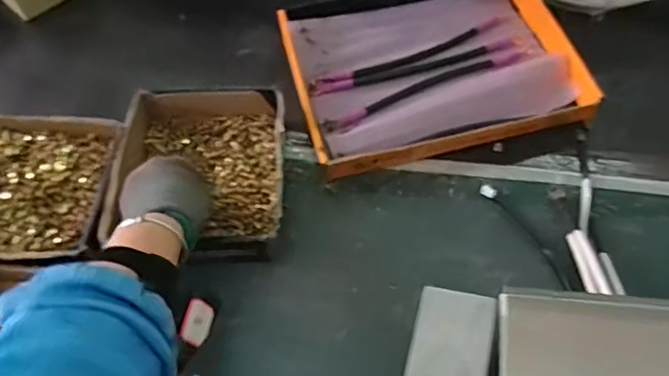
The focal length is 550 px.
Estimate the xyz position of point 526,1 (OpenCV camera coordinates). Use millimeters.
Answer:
(266, -257, 758)

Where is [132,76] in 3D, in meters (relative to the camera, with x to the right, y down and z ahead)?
(-0.265, -0.146, 0.767)

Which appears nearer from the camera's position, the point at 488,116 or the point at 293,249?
the point at 293,249

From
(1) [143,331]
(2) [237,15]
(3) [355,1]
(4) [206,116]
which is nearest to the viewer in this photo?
(1) [143,331]

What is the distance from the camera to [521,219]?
1.967 feet

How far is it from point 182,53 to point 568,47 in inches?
19.98

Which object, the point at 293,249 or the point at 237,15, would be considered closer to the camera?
the point at 293,249

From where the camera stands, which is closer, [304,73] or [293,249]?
[293,249]

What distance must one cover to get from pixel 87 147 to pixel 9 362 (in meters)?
0.38

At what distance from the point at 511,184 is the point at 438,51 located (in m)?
0.22

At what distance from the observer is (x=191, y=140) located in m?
0.68

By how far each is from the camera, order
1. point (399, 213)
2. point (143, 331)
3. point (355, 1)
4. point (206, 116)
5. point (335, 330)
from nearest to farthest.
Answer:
point (143, 331) < point (335, 330) < point (399, 213) < point (206, 116) < point (355, 1)

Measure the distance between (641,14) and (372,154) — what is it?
1.483ft

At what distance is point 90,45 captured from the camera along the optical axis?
80.1cm

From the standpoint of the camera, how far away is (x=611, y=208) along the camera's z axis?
619 mm

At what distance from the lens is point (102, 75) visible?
77.5 cm

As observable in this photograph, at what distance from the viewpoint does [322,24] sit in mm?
748

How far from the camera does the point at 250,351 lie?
0.54 metres

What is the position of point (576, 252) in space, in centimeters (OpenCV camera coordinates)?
(24.9, 6.6, 53.9)

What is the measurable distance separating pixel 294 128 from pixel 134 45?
27.3 centimetres

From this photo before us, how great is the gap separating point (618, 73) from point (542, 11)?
0.13 metres

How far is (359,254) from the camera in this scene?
1.947 ft

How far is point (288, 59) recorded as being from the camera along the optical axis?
70.9 cm
